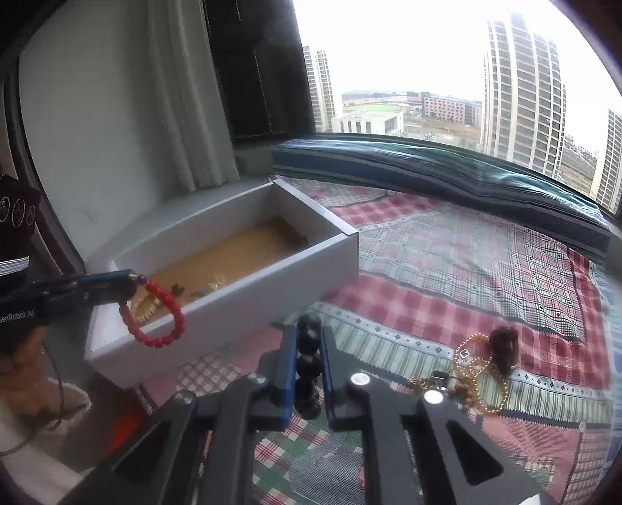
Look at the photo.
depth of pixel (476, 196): 19 inches
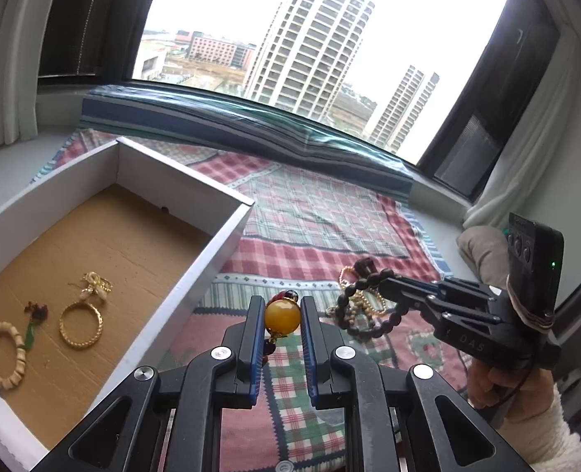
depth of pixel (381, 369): 3 inches
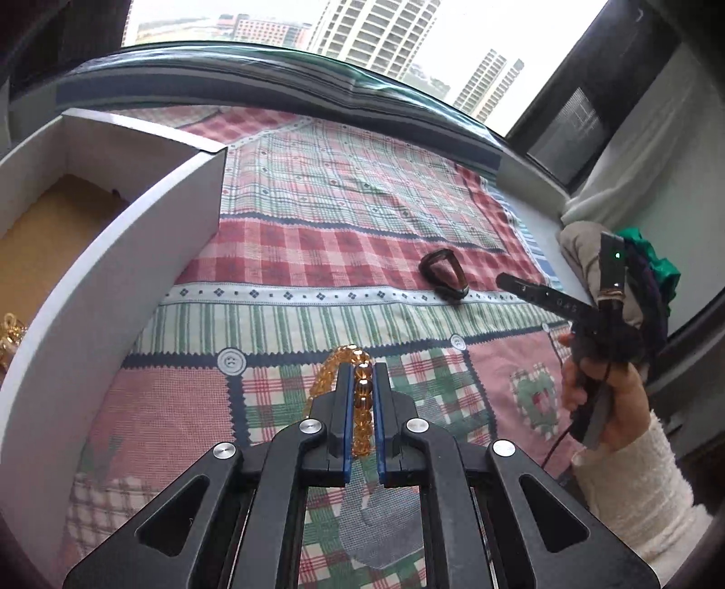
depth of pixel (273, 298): 10 inches
